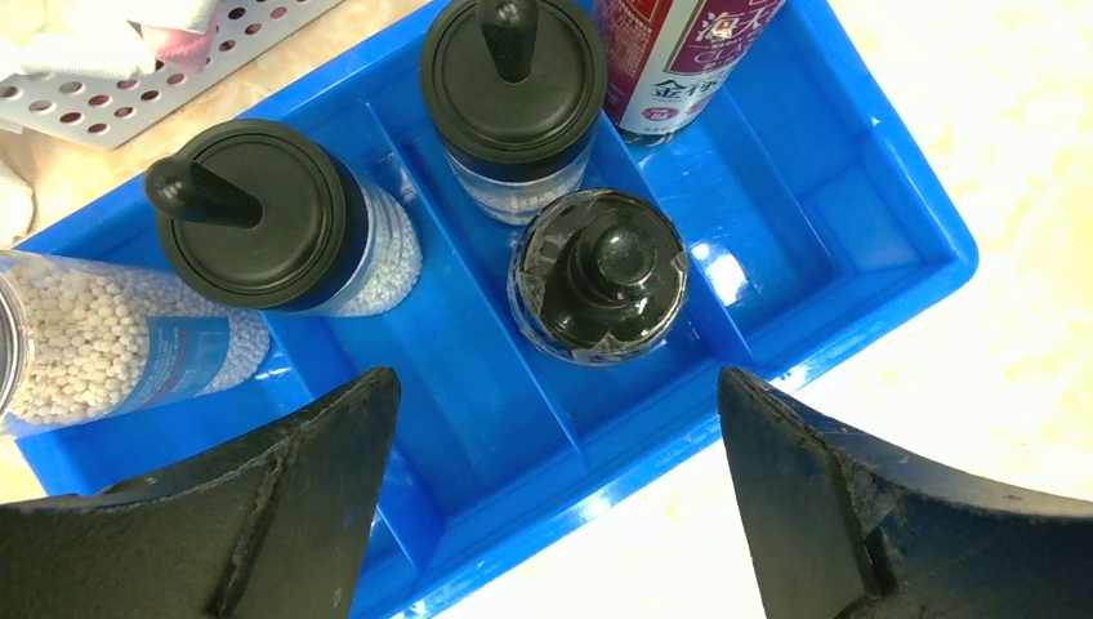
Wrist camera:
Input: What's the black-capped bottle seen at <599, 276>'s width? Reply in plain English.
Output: Probably around 55 mm.
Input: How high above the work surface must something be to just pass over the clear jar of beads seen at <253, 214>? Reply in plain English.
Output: It reaches 153 mm.
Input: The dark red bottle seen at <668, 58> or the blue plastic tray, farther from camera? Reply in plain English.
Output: The blue plastic tray, it's more distant.
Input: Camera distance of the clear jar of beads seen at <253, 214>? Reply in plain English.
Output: Close to 172 mm.
